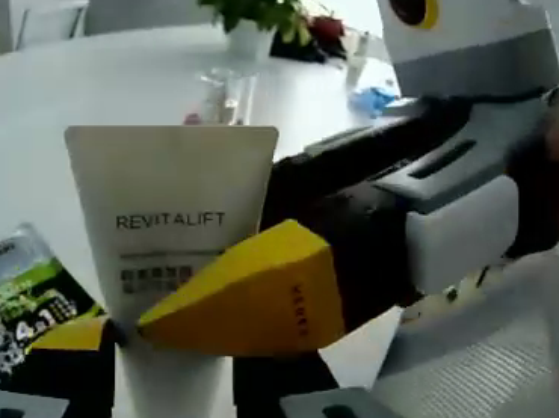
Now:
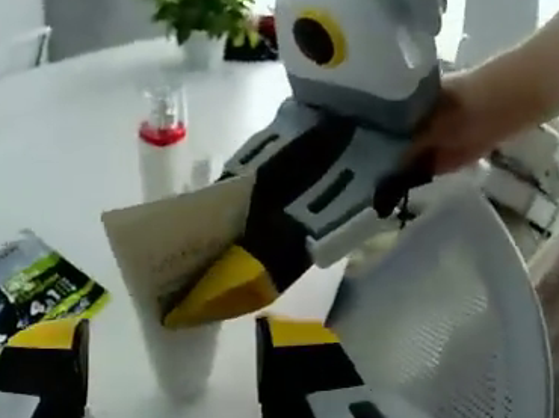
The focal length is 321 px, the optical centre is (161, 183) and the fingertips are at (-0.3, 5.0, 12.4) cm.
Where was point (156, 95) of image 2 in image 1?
[213, 80]
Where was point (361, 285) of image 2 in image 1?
[417, 343]
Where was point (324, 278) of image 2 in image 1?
[382, 327]
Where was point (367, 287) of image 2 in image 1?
[423, 345]
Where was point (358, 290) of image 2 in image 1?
[413, 348]
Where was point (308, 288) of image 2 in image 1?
[360, 341]
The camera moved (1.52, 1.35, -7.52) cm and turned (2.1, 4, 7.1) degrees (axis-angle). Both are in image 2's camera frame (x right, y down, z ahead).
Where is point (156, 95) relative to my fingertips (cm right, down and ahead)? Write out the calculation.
In image 1: (213, 80)
Lens distortion: too large to triangulate
Depth by eye ≈ 27.5 cm
Right of the camera ≈ -0.4 cm
Down from the camera ≈ -7.7 cm
Offset = (right, down, depth) - fingertips = (-0.4, -7.7, 27.5) - (-0.3, 5.0, 12.4) = (-0.1, -12.7, 15.1) cm
If I closed now, would that point be between the fingertips? no
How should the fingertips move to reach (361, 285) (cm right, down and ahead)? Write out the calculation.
In image 1: (417, 343)
Lens distortion: too large to triangulate
Depth by eye ≈ 25.9 cm
Right of the camera ≈ 19.8 cm
Down from the camera ≈ 10.1 cm
Offset = (right, down, depth) - fingertips = (19.8, 10.1, 25.9) - (-0.3, 5.0, 12.4) = (20.1, 5.1, 13.5) cm
If I closed now, would that point be between the fingertips? no
